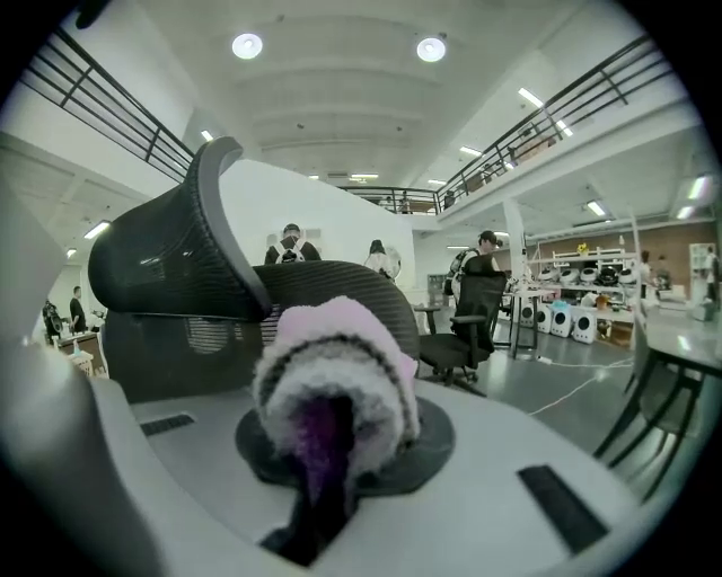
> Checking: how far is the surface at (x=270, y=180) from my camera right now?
approximately 2.57 m
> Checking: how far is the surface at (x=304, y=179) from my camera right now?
approximately 2.66 m
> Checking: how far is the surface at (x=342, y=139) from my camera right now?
approximately 4.60 m
